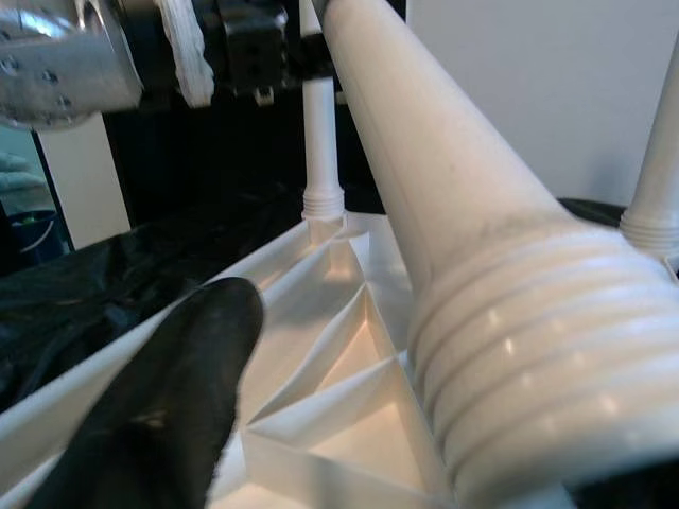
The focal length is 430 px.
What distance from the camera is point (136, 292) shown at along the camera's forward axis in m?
0.483

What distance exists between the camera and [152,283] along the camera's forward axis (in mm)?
505

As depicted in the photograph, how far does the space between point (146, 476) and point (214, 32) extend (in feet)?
0.626

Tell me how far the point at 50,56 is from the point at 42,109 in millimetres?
24

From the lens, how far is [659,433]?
0.308ft

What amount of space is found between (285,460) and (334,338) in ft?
0.371

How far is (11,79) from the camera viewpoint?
17.6 cm

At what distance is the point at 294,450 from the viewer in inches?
8.90

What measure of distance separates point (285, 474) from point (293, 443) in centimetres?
2.2

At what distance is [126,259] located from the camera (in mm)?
584

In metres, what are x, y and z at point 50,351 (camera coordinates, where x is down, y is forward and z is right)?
(0.088, 0.365, -0.249)

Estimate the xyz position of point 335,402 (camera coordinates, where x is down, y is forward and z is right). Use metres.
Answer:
(0.093, 0.258, -0.002)

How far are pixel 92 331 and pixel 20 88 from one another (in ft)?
0.918

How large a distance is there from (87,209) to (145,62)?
0.787 metres

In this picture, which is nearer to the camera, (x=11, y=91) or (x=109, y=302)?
(x=11, y=91)

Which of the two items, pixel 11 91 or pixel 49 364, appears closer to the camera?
pixel 11 91

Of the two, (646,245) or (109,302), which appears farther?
(109,302)

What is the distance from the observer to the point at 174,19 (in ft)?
0.610

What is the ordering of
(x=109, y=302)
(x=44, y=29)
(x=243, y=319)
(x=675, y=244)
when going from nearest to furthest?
(x=243, y=319)
(x=44, y=29)
(x=675, y=244)
(x=109, y=302)

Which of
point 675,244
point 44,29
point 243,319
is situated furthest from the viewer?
point 675,244

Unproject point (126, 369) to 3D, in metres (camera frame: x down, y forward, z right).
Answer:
(0.020, 0.070, -0.035)

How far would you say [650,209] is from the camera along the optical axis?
12.67 inches

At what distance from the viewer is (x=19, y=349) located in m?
0.370
